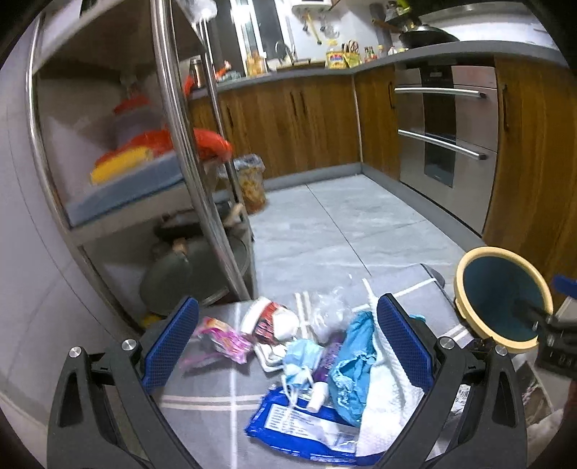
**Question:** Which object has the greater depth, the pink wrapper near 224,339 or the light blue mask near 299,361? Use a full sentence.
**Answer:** Checking the pink wrapper near 224,339 against the light blue mask near 299,361, the farther from the camera turns out to be the pink wrapper.

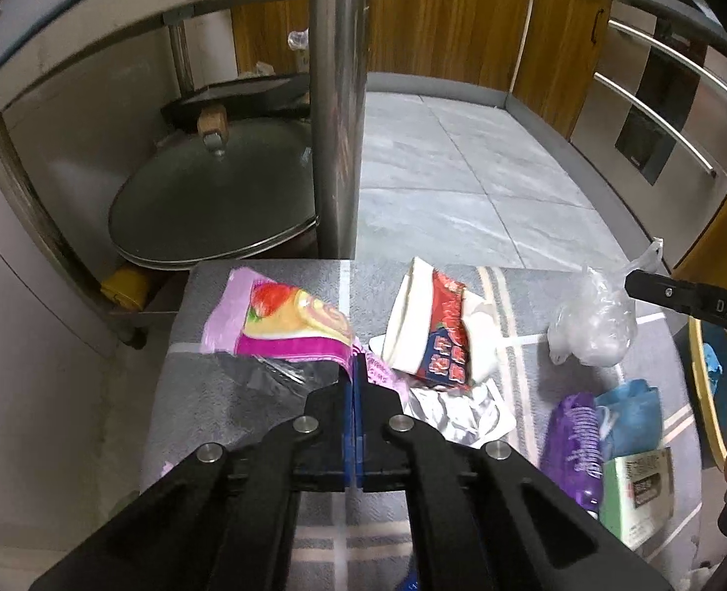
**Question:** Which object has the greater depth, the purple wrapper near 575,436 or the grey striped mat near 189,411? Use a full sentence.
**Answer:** Checking the purple wrapper near 575,436 against the grey striped mat near 189,411, the farther from the camera turns out to be the grey striped mat.

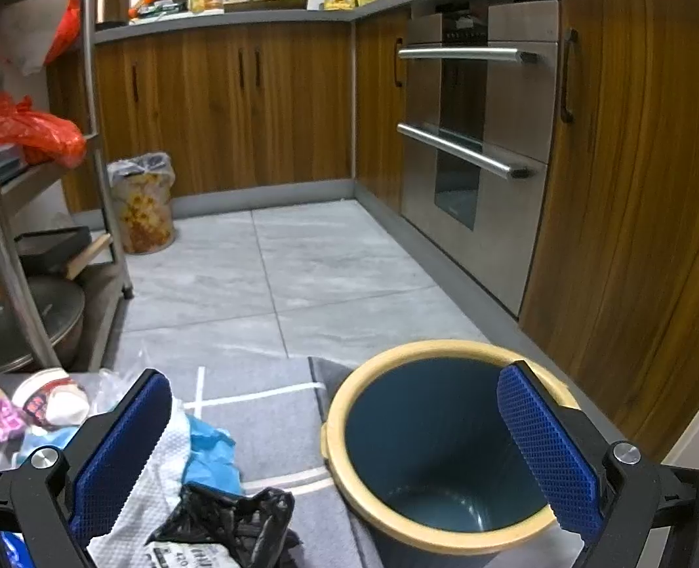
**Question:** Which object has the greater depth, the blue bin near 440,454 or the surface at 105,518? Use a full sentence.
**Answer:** Checking the blue bin near 440,454 against the surface at 105,518, the farther from the camera turns out to be the blue bin near 440,454.

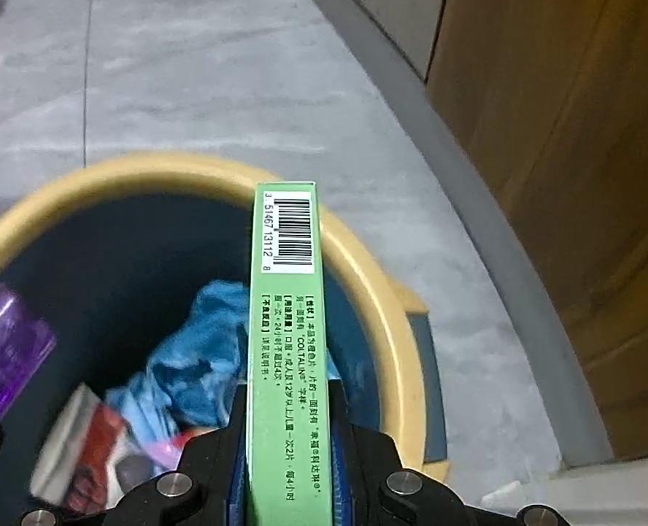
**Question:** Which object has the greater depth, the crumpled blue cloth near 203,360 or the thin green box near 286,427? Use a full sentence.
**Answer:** Checking the crumpled blue cloth near 203,360 against the thin green box near 286,427, the farther from the camera turns out to be the crumpled blue cloth.

